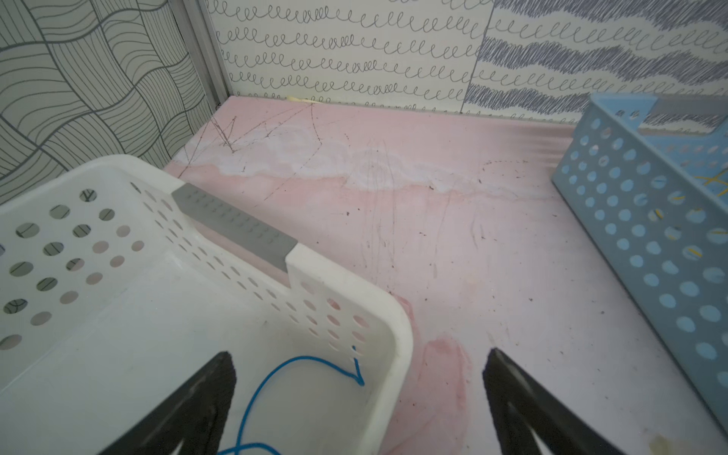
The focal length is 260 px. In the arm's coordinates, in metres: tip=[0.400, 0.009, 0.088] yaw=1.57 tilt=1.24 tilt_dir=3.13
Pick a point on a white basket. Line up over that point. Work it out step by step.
White basket: at (394, 327)
Where the gripper would land: (356, 407)
Error right in the image ~ 0.014 m
Error up in the image ~ 0.014 m
Image right, in the arm's axes = (cos(yaw), sin(yaw)) = (cos(1.57), sin(1.57)) = (0.001, 1.000)
Image up, in the arm's axes = (-sin(yaw), cos(yaw)) = (-1.000, 0.001)
Move = error right * image right + error up * image up = 0.014 * (0.001, 1.000) + 0.014 * (-1.000, 0.001) = (-0.014, 0.014) m
Goal = tip + move = (0.400, 0.009) + (-0.014, 0.014) = (0.386, 0.023) m
Distance to move = sqrt((-0.014)**2 + 0.014**2) = 0.01980 m
Lined up to begin with (within 0.02 m)? 0.01980 < 0.02, so yes
